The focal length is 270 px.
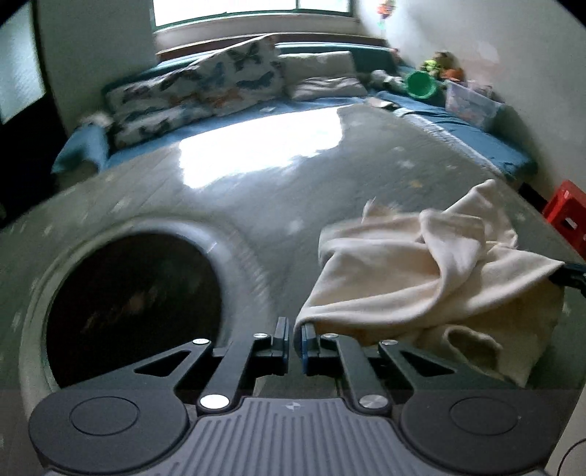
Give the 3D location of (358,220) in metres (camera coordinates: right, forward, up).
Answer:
(0.073, 0.303, 0.042)

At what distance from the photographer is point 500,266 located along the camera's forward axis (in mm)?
194

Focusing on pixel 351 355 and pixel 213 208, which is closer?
pixel 351 355

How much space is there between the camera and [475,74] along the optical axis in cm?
131.7

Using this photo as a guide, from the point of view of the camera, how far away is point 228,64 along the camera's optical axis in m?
1.352

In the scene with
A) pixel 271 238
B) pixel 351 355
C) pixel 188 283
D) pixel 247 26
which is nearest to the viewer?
pixel 351 355

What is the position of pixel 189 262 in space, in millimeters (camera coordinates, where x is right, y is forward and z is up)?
(-108, 270, -5)

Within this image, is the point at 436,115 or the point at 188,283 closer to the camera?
the point at 188,283

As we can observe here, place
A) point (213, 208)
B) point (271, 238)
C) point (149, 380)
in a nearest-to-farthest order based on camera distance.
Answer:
1. point (149, 380)
2. point (271, 238)
3. point (213, 208)

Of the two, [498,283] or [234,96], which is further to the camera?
[234,96]

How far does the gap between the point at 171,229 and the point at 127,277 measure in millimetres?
79

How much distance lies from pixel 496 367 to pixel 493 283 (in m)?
0.074

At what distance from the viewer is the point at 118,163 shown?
3.534ft

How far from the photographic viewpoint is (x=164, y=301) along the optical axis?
0.240 metres

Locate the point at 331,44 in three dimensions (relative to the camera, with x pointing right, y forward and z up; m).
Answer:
(0.300, 1.675, 1.715)

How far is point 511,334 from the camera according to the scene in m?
0.182

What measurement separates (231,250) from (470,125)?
6.175 feet

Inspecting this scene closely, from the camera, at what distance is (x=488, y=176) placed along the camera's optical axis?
1.247 feet

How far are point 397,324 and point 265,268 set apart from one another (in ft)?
0.442

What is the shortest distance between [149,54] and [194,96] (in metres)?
0.520

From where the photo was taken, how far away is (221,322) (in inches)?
8.94

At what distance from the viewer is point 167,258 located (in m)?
0.275

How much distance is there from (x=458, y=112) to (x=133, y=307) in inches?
81.20
